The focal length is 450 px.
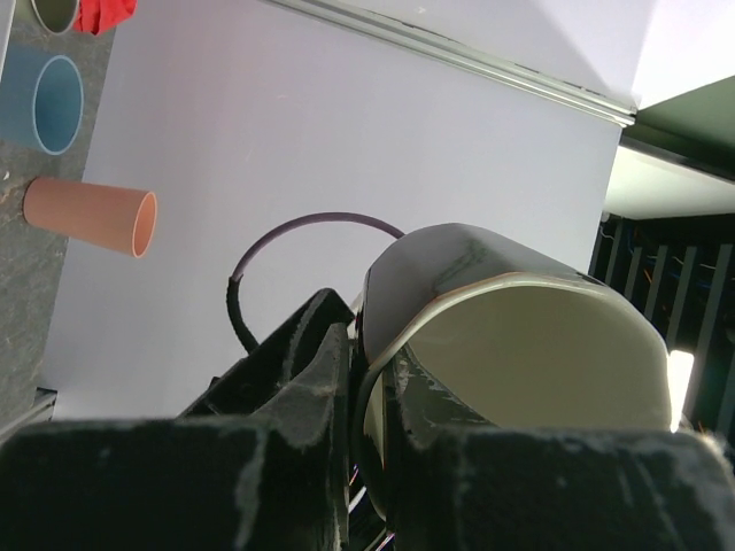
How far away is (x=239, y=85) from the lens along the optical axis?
0.76 meters

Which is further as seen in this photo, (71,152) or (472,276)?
(71,152)

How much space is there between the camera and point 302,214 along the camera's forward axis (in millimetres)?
789

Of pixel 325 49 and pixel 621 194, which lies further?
pixel 621 194

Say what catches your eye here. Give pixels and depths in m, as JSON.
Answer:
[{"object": "blue tumbler", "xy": [55, 103], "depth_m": 0.385}]

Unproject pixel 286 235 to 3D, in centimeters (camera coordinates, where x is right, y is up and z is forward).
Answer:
(-15.4, 6.8, 78.5)

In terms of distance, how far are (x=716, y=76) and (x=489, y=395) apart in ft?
2.58

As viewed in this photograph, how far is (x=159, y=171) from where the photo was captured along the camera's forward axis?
73.8cm

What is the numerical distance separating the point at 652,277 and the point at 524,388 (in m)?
2.40

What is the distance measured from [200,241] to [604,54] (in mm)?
724

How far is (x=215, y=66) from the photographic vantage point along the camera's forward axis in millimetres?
746

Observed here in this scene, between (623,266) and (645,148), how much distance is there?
4.063 feet

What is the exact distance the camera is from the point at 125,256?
73.5 centimetres

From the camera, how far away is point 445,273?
11.9 centimetres

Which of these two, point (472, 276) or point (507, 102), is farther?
point (507, 102)

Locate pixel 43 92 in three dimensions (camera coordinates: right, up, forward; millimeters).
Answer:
(-283, 156, 379)

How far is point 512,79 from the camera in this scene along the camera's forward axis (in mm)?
814

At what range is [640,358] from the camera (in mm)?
121
